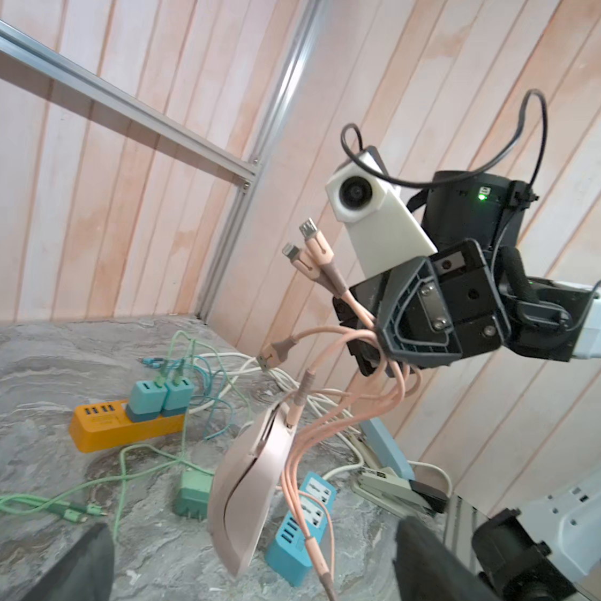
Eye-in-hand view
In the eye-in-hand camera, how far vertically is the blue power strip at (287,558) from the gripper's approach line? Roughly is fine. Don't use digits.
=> two hundred ninety-nine millimetres down
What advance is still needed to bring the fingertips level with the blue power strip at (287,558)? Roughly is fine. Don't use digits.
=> one hundred eighty-two millimetres
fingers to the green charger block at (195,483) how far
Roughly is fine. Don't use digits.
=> three hundred fifty-five millimetres
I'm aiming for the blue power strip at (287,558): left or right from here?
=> right
